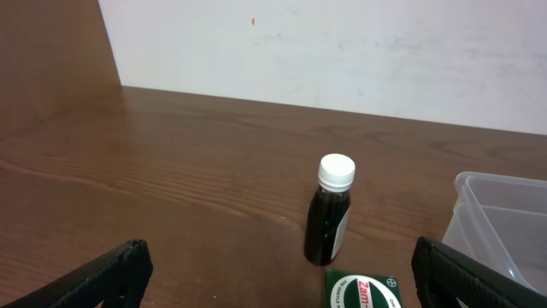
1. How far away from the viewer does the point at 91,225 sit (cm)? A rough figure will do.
32
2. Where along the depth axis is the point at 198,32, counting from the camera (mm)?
592
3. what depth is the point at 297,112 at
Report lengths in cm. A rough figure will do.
59
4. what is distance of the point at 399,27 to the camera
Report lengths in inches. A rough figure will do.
19
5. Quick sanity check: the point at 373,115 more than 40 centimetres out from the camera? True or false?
true
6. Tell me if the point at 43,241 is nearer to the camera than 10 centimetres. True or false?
false
